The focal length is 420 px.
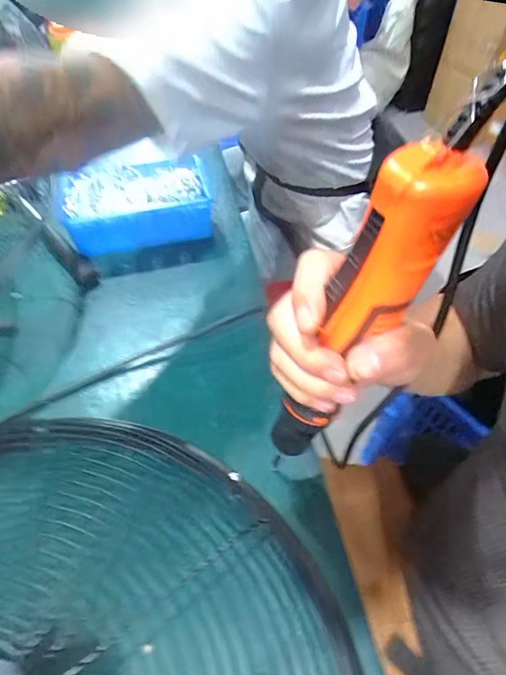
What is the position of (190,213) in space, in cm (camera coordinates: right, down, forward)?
(-8.3, -16.6, 56.9)

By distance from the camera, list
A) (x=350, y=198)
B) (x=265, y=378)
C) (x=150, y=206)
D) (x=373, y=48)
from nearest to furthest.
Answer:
(x=265, y=378), (x=150, y=206), (x=350, y=198), (x=373, y=48)

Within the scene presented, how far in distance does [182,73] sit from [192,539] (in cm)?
39.0

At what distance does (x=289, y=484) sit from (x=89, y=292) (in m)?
0.34

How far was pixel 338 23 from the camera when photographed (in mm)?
543

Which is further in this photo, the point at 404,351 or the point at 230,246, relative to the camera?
the point at 230,246

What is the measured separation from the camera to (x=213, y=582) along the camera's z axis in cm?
31.7

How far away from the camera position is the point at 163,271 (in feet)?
1.83

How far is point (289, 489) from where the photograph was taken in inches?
13.90

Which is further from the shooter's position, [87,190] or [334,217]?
[334,217]

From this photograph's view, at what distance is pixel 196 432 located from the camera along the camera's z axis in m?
0.40

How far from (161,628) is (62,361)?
27.7cm

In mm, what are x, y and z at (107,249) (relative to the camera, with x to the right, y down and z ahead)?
(-196, -119, 569)

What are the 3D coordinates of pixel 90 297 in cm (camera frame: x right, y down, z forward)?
(-20.0, -4.9, 52.1)

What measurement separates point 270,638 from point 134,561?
113 mm

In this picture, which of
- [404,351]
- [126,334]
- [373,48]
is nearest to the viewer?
[404,351]

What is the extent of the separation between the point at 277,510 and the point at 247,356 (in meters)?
0.16

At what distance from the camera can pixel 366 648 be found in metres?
0.28

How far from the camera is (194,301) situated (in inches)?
19.89

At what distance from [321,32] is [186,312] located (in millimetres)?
376

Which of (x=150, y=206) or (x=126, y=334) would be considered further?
(x=150, y=206)

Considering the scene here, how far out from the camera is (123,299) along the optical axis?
0.52 m

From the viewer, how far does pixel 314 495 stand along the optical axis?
1.146ft
